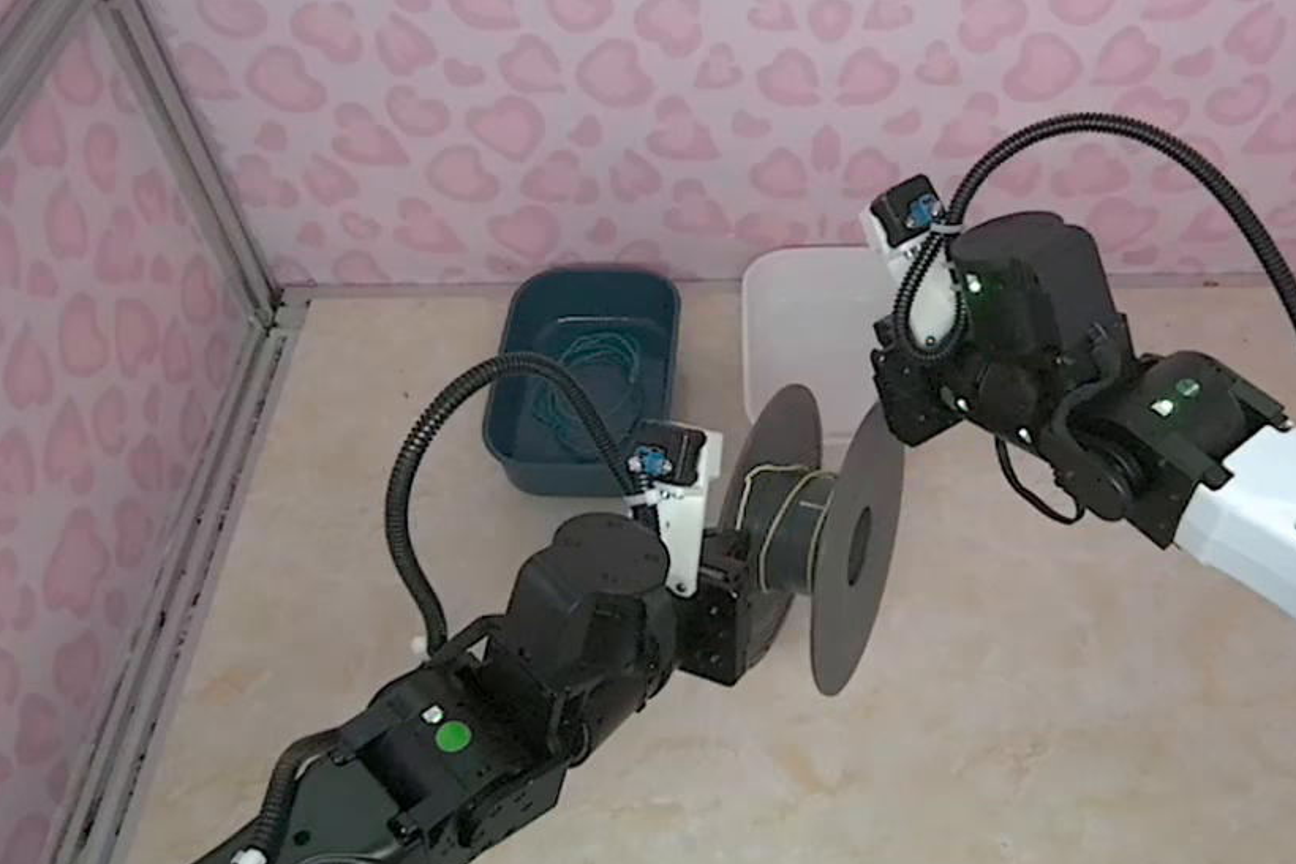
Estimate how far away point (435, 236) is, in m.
1.21
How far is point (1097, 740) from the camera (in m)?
0.92
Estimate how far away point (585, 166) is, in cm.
115.4
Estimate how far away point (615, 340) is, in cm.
114.0
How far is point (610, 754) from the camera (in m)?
0.92
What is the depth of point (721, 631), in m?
0.65
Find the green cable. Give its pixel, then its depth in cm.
(550, 413), 111.0 cm
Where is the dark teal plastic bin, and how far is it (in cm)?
(560, 409), 109.2 cm
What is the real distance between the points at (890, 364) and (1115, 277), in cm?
67.0
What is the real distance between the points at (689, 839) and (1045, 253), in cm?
54.4
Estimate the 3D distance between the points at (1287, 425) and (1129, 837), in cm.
46.8
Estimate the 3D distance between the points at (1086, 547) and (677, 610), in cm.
52.4
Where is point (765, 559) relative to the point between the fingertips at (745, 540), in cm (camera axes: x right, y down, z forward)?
1.3, 1.5, 2.2
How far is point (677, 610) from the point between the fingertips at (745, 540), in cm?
11.7
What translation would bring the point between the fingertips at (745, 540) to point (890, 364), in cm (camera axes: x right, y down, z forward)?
8.5, -11.1, -7.1
